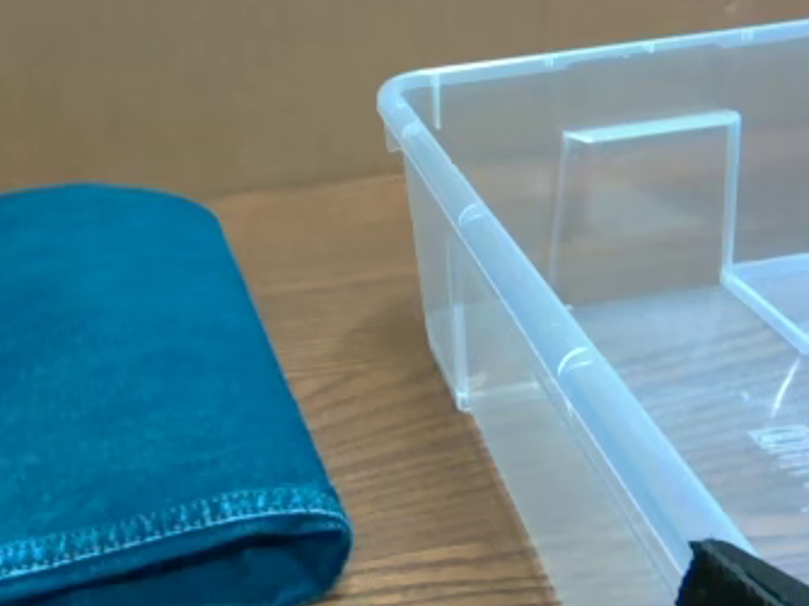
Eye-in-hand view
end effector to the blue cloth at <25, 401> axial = 0.183 m
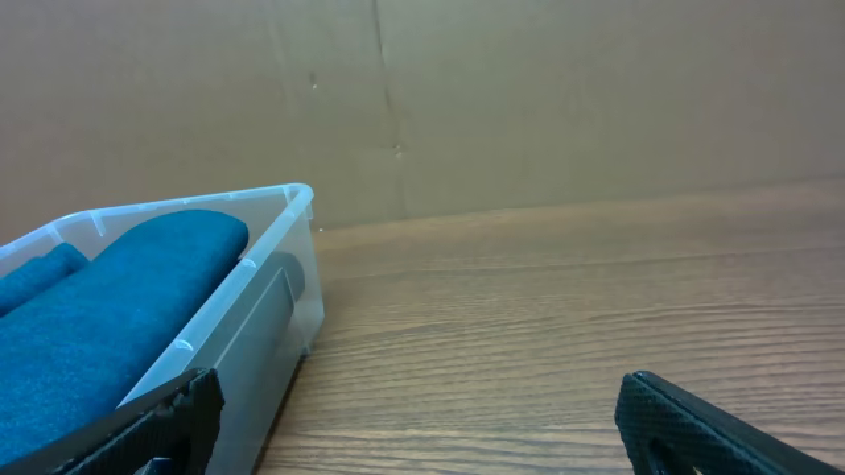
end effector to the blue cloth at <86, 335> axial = 0.117 m
